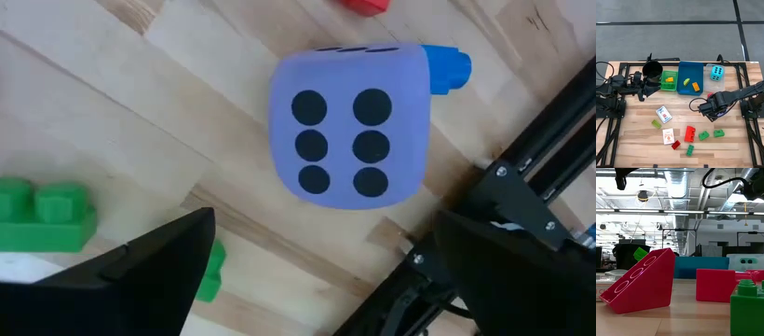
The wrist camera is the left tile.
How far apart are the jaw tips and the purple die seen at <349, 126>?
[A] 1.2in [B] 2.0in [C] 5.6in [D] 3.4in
B

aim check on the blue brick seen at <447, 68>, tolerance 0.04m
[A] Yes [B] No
B

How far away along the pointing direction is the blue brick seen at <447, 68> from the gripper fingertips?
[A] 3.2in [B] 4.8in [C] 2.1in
B

